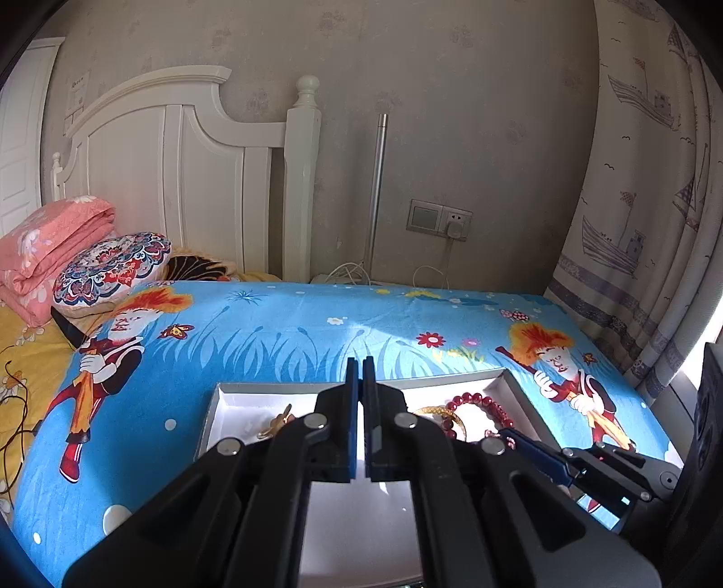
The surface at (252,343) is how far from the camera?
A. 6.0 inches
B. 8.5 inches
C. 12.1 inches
C
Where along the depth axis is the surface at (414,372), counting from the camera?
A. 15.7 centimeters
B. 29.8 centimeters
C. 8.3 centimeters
B
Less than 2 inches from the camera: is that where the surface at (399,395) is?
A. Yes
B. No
B
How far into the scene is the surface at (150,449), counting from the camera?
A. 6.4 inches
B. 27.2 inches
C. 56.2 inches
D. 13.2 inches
A
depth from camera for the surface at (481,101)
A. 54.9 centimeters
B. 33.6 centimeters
A
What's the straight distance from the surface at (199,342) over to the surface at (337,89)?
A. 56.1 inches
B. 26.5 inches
B
